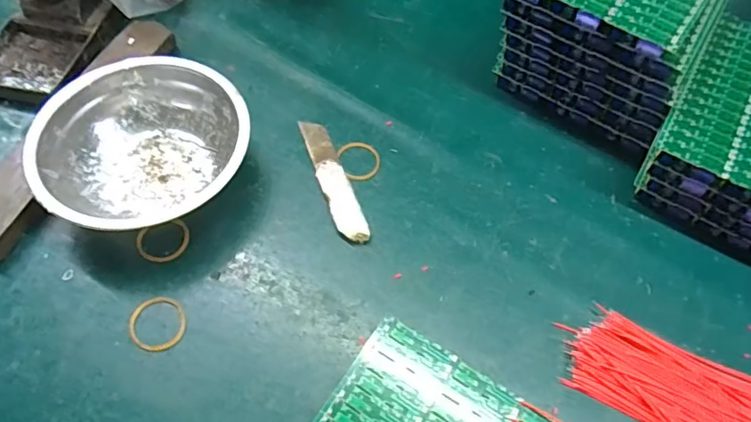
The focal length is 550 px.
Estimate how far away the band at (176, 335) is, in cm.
30.9
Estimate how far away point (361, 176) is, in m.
0.374
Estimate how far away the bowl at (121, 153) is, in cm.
34.5
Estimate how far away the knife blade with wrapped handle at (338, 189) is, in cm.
36.6
